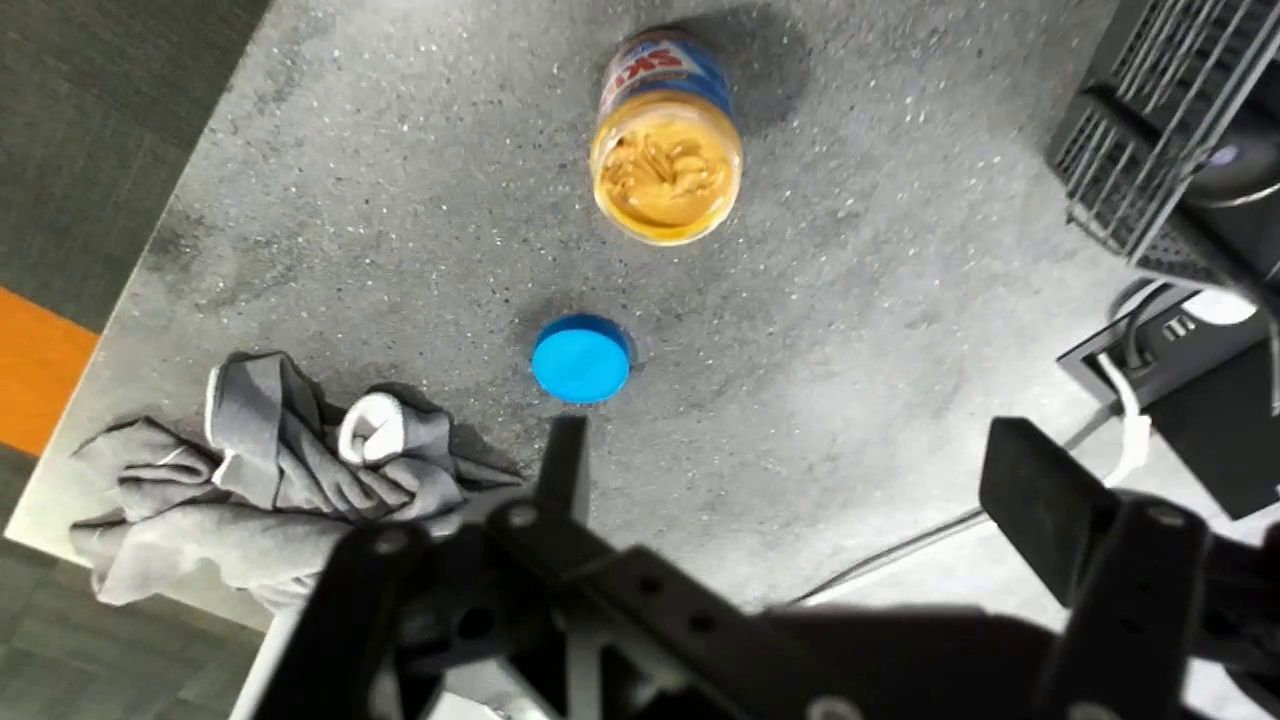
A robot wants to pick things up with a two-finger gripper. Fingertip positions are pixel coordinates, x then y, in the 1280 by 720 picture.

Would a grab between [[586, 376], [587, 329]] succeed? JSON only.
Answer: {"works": false, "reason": "too_narrow"}

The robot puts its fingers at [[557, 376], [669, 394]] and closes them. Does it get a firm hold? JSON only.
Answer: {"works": false, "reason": "finger_hits_object"}

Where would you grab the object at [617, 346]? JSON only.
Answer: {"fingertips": [[522, 347], [640, 358]]}

